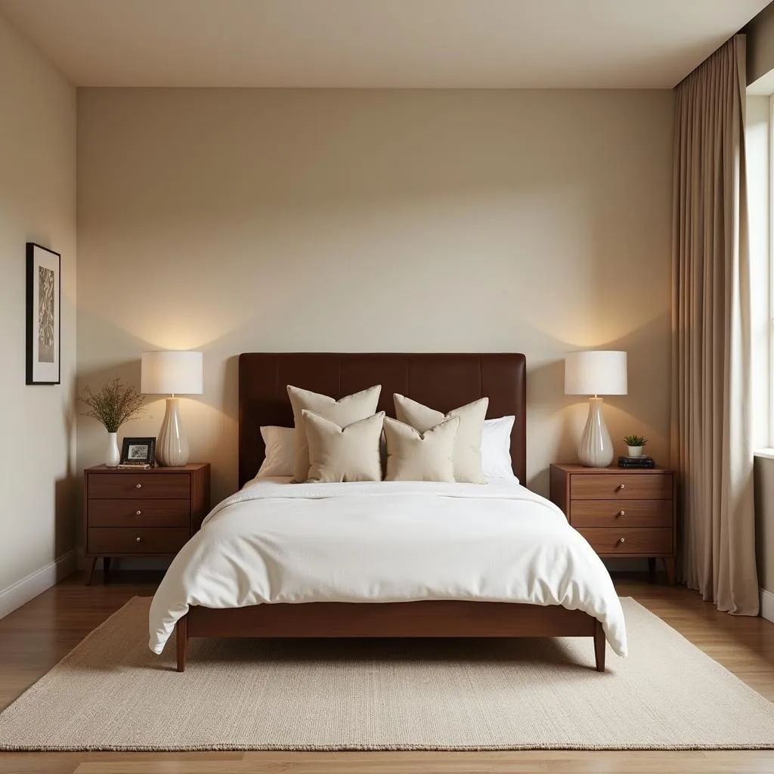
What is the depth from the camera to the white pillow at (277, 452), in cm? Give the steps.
Opposite edges: (274, 426), (274, 477)
Actual size across the line of sight ~ 29.6 cm
Size in pixels = 477 - 426 = 51 px
Focal length ~ 810 px
Distance = focal length * actual size / size in pixels = 810 * 29.6 / 51 = 470.1 cm
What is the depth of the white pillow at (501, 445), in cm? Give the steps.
Opposite edges: (497, 417), (501, 481)
Actual size across the line of sight ~ 37.4 cm
Size in pixels = sqrt((501 - 497)**2 + (481 - 417)**2) = 64 px
Distance = focal length * actual size / size in pixels = 810 * 37.4 / 64 = 473.3 cm
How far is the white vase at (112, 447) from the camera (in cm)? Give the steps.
Opposite edges: (112, 432), (112, 467)
Actual size across the line of sight ~ 20.7 cm
Size in pixels = 467 - 432 = 35 px
Distance = focal length * actual size / size in pixels = 810 * 20.7 / 35 = 479.1 cm
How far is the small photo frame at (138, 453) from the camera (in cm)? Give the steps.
Opposite edges: (121, 451), (155, 451)
Actual size across the line of sight ~ 20.5 cm
Size in pixels = 155 - 121 = 34 px
Distance = focal length * actual size / size in pixels = 810 * 20.5 / 34 = 488.4 cm
